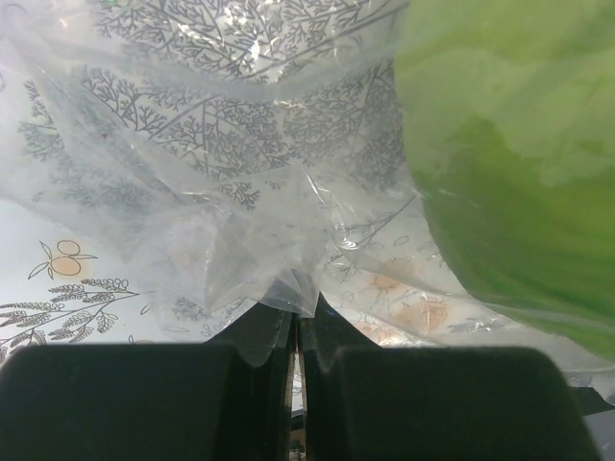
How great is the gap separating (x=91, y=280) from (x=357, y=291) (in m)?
0.118

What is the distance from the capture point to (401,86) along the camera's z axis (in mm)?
117

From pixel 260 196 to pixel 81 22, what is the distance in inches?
2.88

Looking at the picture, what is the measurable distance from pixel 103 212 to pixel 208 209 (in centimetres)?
3.8

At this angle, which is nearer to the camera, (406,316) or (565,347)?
(406,316)

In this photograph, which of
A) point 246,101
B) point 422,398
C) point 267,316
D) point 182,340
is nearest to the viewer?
point 422,398

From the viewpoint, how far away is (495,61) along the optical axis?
0.112 meters

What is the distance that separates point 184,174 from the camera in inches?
5.15

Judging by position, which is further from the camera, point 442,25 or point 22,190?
point 22,190

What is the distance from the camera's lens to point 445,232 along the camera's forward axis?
14.7 cm

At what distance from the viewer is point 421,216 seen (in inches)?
5.90

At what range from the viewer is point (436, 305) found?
188 mm

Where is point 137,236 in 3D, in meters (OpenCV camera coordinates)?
(-0.063, 0.001, 0.147)

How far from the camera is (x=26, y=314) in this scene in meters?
0.170

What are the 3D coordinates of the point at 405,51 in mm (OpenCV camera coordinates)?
(31, -54, 110)

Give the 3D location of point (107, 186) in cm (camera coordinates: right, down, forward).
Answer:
(-6.8, -1.7, 13.2)

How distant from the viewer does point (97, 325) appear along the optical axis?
0.586 feet

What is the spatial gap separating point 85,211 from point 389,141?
113mm

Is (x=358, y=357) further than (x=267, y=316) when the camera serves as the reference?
No

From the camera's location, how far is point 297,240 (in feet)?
0.504

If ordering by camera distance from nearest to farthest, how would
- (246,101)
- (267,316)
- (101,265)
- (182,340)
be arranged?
(267,316), (246,101), (101,265), (182,340)

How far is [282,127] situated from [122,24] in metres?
0.053

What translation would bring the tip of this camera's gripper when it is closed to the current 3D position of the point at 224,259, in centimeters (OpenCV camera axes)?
(-3.0, -0.7, 0.9)

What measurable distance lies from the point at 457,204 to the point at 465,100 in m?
0.038

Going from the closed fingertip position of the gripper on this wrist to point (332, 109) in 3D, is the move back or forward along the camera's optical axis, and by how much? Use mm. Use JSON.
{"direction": "back", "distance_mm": 29}

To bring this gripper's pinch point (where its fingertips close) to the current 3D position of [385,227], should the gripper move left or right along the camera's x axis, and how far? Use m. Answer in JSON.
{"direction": "right", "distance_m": 0.036}

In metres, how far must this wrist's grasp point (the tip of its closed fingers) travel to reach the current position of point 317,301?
0.042
